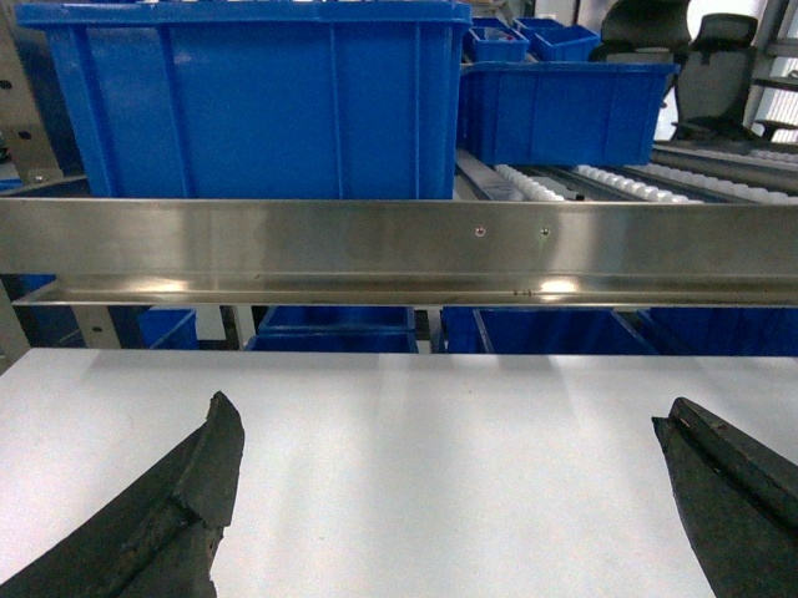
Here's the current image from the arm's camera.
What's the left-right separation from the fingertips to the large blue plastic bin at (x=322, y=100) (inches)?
left by 3.1
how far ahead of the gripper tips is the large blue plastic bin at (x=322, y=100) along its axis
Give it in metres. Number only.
0.367
